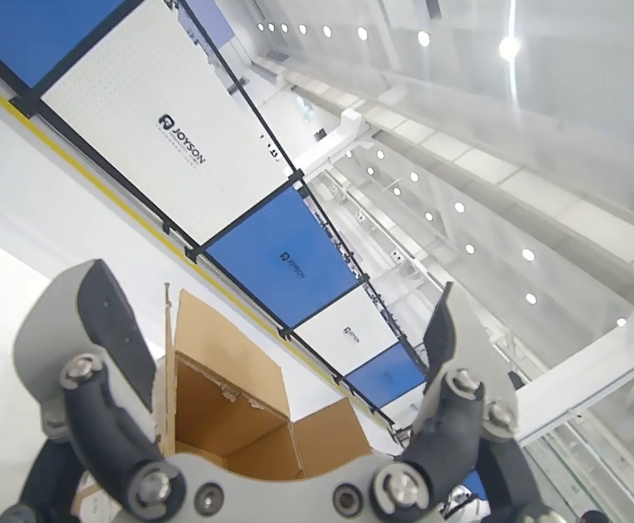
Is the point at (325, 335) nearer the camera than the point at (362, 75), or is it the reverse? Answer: point at (325, 335)
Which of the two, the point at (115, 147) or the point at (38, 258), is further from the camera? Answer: point at (115, 147)
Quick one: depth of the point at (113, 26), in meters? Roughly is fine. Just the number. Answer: 1.7
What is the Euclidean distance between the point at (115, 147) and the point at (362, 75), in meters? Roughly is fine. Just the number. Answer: 10.7
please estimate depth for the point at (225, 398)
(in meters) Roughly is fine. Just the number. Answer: 0.5
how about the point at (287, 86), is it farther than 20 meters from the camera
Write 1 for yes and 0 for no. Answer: 0
